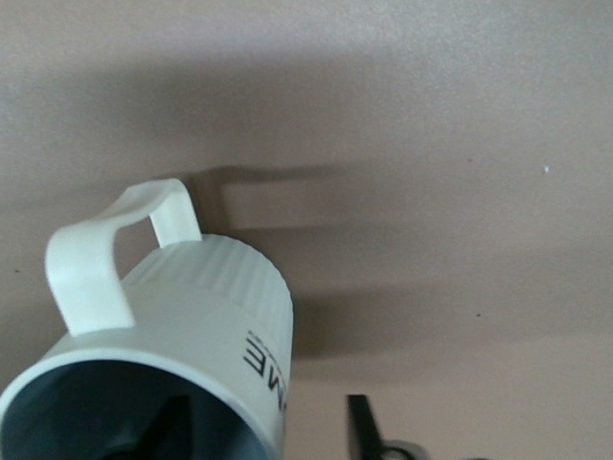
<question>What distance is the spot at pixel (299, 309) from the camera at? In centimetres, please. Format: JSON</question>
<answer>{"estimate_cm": 21.0}</answer>
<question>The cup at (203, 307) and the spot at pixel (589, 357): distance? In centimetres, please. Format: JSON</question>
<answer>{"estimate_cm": 18.6}</answer>
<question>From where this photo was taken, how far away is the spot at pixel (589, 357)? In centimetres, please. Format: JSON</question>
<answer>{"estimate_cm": 21.2}</answer>
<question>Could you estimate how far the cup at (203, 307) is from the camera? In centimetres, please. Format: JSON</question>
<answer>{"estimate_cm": 13.9}</answer>
